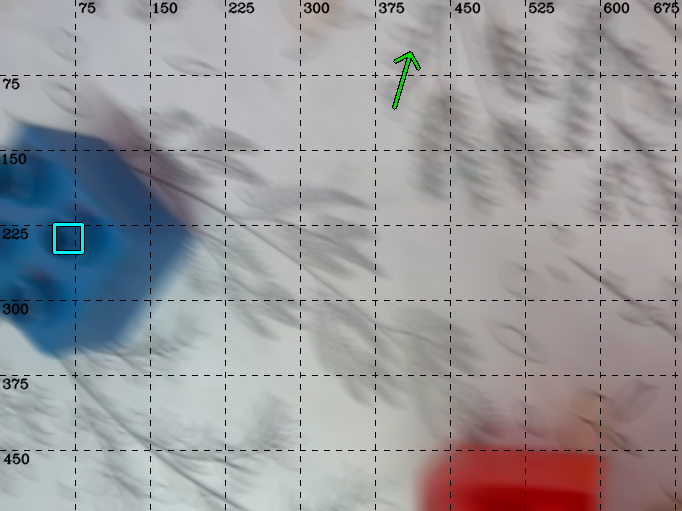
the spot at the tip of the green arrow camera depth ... 12.5 centimeters
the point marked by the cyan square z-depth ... 13.8 centimeters
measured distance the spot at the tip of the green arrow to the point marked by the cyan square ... 7.6 centimeters
